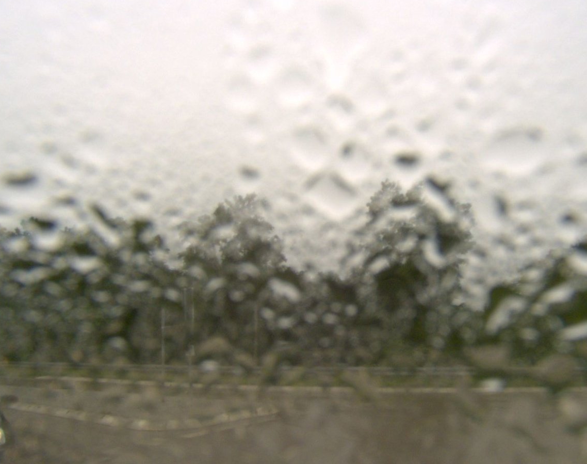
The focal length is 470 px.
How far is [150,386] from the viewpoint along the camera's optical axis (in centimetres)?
2062

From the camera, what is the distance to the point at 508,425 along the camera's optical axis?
978 centimetres

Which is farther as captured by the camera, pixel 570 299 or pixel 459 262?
pixel 570 299

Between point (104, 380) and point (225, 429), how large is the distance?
643 inches

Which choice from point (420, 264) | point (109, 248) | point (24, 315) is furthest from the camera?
point (24, 315)

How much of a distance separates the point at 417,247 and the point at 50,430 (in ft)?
80.9

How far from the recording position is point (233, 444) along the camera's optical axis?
783 cm

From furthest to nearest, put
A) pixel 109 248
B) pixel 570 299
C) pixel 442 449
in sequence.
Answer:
pixel 109 248
pixel 570 299
pixel 442 449

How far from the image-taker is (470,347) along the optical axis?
958 inches

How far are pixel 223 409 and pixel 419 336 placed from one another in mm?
18171

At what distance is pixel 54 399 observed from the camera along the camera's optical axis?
14027 millimetres

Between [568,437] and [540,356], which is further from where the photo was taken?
[540,356]

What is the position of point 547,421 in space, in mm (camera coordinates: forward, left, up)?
(10330, -6054, -4406)

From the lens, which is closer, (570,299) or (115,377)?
(115,377)

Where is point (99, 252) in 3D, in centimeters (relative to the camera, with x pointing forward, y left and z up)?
(3690, 1483, -169)

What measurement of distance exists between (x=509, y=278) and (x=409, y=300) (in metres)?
22.8

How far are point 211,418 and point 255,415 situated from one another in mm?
1342

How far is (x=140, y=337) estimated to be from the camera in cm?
3717

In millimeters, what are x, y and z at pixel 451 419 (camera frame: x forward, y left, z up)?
(10713, -3885, -4511)

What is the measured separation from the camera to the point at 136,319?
1576 inches

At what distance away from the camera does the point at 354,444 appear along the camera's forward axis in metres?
7.91

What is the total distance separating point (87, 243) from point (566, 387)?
30.9 m

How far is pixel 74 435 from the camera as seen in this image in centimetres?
895
